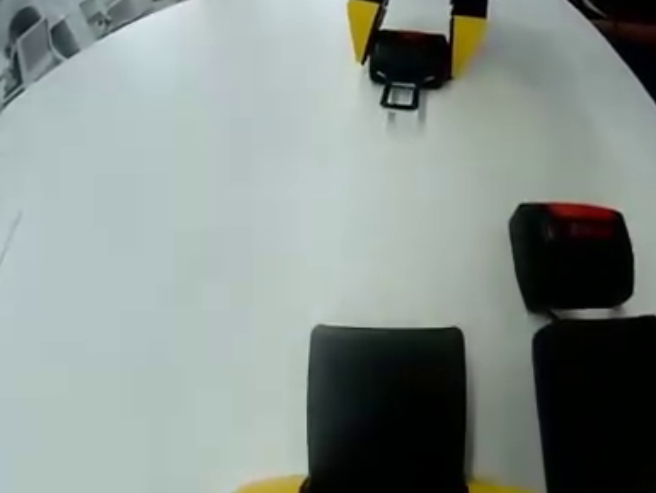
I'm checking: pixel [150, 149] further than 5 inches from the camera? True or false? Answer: True
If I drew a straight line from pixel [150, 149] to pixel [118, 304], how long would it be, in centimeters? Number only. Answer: 11.2
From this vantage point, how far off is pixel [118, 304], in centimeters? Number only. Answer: 16.2
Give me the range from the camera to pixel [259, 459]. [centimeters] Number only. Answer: 11.7
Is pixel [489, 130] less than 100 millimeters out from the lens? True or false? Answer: False
